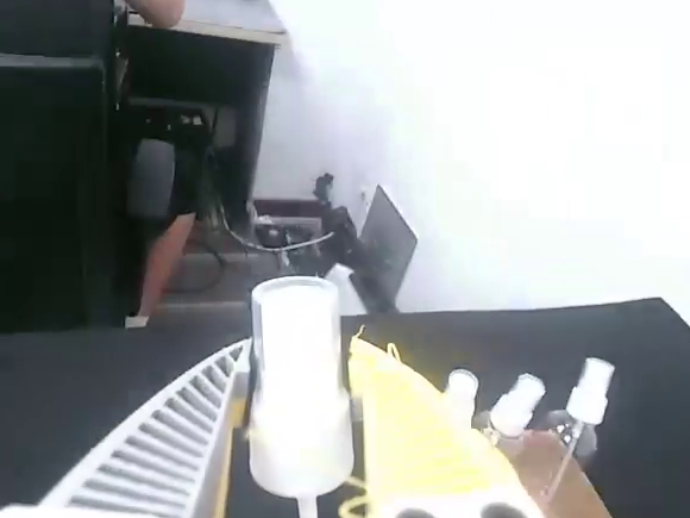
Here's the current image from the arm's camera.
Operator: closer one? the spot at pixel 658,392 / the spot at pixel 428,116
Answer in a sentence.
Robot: Weighing the spot at pixel 658,392 against the spot at pixel 428,116 for camera distance, the nearer is the spot at pixel 658,392.
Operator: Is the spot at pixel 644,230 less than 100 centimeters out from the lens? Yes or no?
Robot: yes
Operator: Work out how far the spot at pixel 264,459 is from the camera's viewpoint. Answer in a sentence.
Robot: Looking through the camera, the spot at pixel 264,459 is about 12.6 centimeters away.
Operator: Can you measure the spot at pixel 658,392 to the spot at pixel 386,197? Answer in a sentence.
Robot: The actual distance between the spot at pixel 658,392 and the spot at pixel 386,197 is close to 91.3 centimeters.
